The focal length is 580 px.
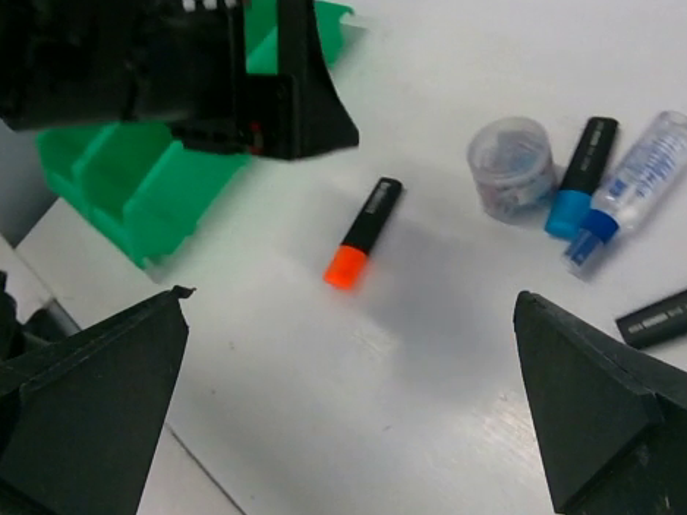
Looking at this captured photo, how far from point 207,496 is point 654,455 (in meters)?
0.419

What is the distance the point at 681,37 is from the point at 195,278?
0.473 metres

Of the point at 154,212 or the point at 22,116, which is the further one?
the point at 154,212

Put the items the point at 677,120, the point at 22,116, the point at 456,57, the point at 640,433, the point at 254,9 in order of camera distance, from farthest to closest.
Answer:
the point at 254,9 > the point at 456,57 > the point at 677,120 > the point at 22,116 > the point at 640,433

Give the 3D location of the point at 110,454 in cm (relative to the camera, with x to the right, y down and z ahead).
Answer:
(-4.4, 3.7, 11.2)

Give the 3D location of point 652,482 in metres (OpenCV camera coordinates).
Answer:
(0.042, 0.030, 0.077)

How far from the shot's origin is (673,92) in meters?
0.420

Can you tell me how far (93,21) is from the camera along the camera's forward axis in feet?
0.776

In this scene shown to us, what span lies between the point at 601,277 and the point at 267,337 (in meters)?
0.265

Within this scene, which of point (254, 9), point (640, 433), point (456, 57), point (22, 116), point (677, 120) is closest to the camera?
point (640, 433)

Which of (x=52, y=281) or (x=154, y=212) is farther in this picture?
(x=52, y=281)

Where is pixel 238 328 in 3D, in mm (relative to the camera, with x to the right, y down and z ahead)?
(-91, 61, 505)

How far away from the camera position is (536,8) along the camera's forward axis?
0.526 m

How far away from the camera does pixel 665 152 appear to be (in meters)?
0.374

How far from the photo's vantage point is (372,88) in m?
0.575

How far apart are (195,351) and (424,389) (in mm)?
218

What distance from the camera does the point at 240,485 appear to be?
1.422ft

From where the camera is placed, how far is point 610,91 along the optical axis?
1.464 feet

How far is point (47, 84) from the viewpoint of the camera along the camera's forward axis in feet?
0.833

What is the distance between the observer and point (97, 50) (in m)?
0.249

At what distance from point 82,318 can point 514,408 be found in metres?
0.449

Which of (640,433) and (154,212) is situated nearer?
(640,433)

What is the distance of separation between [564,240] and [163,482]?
35.9cm
